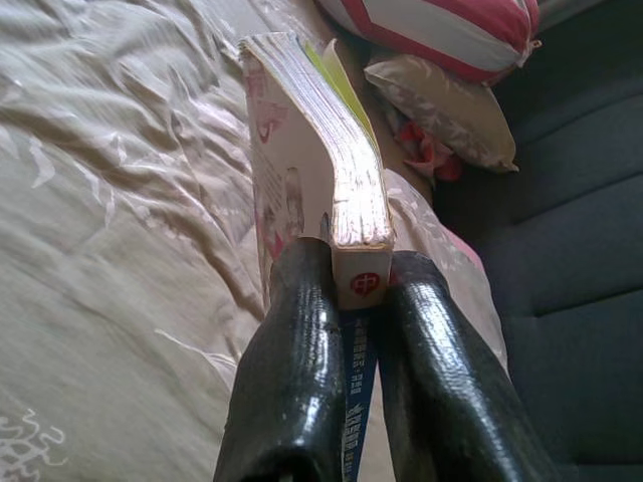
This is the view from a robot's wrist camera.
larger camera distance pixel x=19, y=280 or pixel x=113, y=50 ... Pixel x=113, y=50.
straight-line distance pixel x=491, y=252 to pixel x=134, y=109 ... 30.1 inches.
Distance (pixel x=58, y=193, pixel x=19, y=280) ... 3.1 inches.
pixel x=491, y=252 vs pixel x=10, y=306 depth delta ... 24.7 inches.
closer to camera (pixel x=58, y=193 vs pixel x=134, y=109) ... Pixel x=58, y=193.
